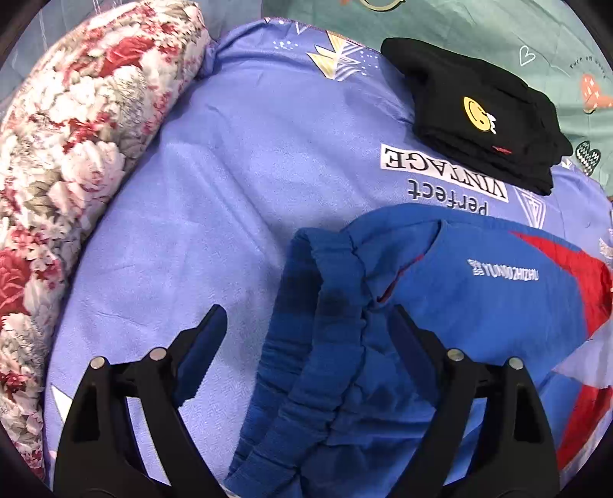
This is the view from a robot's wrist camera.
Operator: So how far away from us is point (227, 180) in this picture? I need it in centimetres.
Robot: around 20.2 centimetres
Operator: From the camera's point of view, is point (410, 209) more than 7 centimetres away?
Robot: yep
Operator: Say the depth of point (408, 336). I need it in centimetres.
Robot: around 8.7 centimetres
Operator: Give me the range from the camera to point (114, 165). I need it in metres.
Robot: around 0.182 metres
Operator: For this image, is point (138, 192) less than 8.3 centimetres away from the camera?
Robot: nope
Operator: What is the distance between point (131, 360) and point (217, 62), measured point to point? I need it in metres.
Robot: around 0.417 metres
